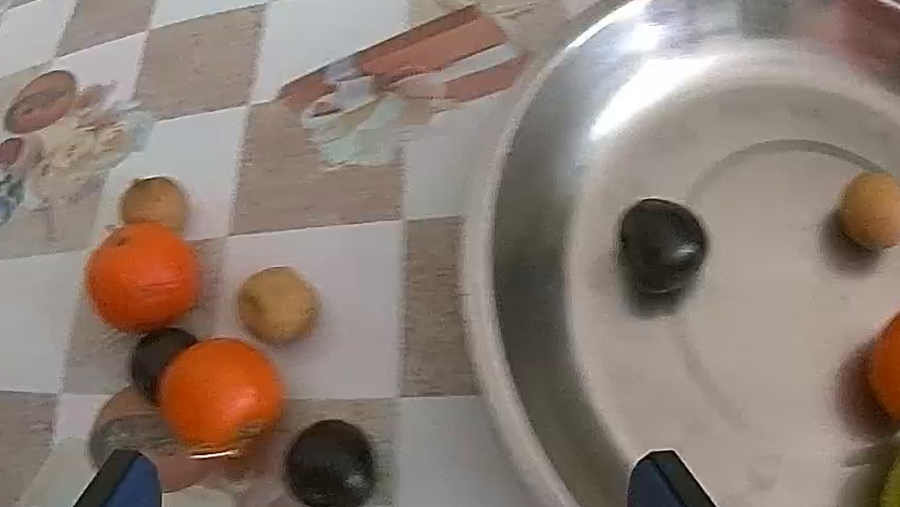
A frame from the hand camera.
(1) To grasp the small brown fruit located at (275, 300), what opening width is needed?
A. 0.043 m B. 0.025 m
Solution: B. 0.025 m
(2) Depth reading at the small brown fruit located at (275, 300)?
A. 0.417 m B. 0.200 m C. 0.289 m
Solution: B. 0.200 m
